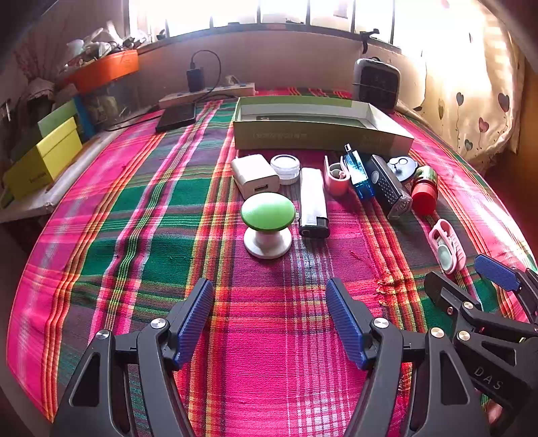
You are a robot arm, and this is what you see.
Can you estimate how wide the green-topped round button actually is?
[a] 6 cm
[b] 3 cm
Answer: b
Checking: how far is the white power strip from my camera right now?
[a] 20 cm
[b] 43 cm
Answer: b
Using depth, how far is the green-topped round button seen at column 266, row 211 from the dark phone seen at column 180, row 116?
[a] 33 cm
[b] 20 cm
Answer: a
